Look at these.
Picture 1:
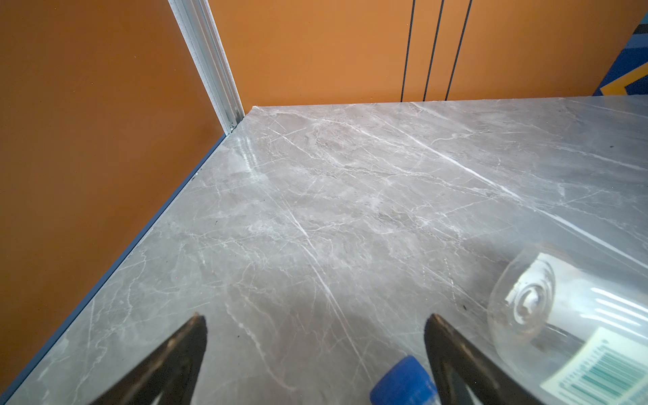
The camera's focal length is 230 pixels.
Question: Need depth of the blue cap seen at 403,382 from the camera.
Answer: 11.0 cm

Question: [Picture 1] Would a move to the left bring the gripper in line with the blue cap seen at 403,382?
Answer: No

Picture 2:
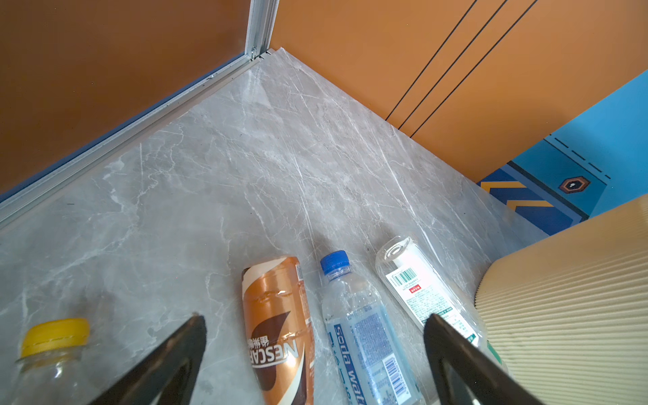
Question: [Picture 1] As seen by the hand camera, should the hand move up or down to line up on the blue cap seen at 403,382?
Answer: Down

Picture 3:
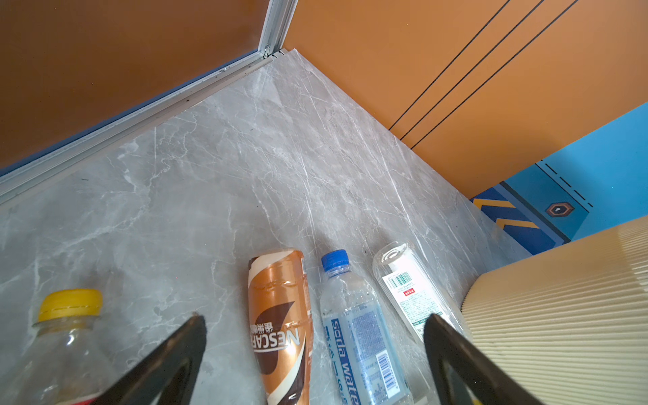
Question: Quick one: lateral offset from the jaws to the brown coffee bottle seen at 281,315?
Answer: Left: 2.8 cm

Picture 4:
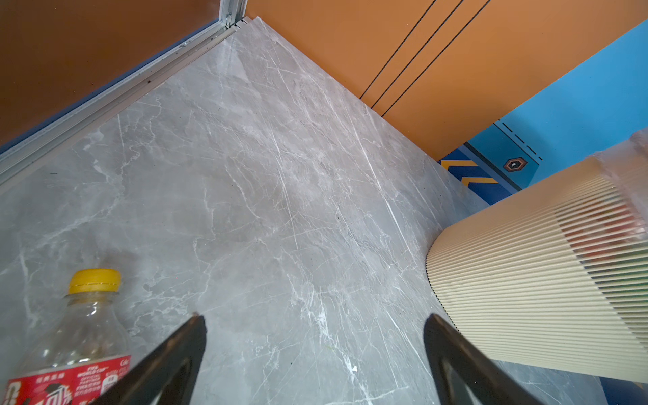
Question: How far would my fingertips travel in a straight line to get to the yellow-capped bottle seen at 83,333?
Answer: 19.1 cm

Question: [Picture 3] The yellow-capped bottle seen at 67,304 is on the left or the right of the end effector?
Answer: Left

